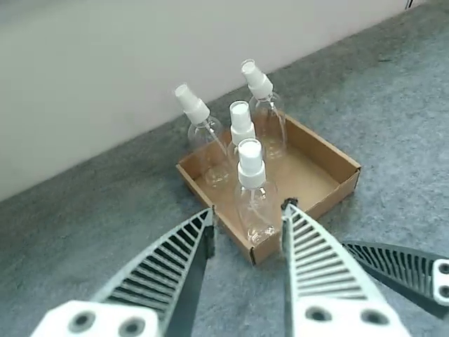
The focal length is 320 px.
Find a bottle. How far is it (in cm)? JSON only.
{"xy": [205, 133], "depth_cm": 35.3}
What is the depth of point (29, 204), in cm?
45.2
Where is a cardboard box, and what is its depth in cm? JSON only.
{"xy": [316, 173], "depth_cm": 39.4}
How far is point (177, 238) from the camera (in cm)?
11.0
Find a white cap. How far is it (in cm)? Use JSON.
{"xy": [197, 110], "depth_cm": 32.5}
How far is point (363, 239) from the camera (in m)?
0.333
